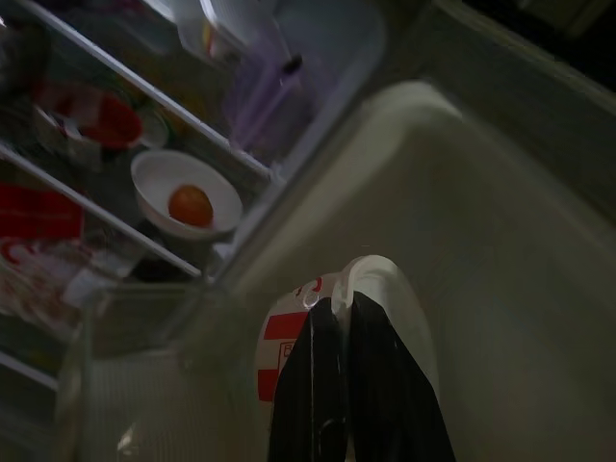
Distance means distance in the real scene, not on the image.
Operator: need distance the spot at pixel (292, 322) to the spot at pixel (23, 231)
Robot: 0.435 m
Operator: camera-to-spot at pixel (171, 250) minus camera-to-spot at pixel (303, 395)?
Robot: 0.383 m
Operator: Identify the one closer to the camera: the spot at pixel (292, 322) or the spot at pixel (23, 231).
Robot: the spot at pixel (292, 322)
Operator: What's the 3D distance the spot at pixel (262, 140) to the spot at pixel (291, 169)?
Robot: 0.038 m
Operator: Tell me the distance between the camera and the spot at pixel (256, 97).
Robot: 0.326 m
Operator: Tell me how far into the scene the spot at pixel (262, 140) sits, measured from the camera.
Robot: 0.347 m
